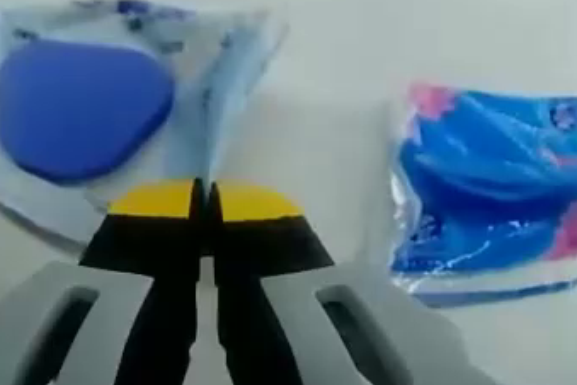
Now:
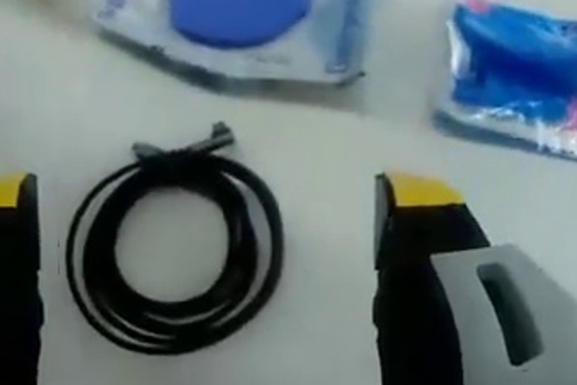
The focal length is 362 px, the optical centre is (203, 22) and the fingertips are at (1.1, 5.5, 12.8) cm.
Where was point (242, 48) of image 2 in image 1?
[82, 183]
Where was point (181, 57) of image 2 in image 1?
[6, 199]
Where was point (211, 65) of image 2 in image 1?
[41, 217]
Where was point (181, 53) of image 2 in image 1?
[6, 192]
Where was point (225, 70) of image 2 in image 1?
[58, 226]
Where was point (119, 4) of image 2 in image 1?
out of view
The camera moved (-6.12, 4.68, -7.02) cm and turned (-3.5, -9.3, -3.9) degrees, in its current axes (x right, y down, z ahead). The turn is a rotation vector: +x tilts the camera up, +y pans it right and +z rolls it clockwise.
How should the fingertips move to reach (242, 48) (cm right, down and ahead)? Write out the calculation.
Match in image 1: (82, 183)
Lens distortion: too large to triangulate
Depth ≈ 23.2 cm
Right of the camera = (x − centre x) × depth ÷ focal length = (242 − 203) × 23.2 ÷ 362 = 2.5 cm
Down from the camera = (y − centre y) × depth ÷ focal length = (48 − 22) × 23.2 ÷ 362 = 1.7 cm
Offset = (right, down, depth) − fingertips = (2.5, 1.7, 23.2) − (1.1, 5.5, 12.8) = (1.4, -3.8, 10.4) cm
Between the fingers? no
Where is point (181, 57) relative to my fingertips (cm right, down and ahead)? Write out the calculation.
Match in image 1: (6, 199)
Lens distortion: too large to triangulate
Depth ≈ 23.1 cm
Right of the camera = (x − centre x) × depth ÷ focal length = (181 − 203) × 23.1 ÷ 362 = -1.4 cm
Down from the camera = (y − centre y) × depth ÷ focal length = (57 − 22) × 23.1 ÷ 362 = 2.2 cm
Offset = (right, down, depth) − fingertips = (-1.4, 2.2, 23.1) − (1.1, 5.5, 12.8) = (-2.5, -3.3, 10.3) cm
Between the fingers? no
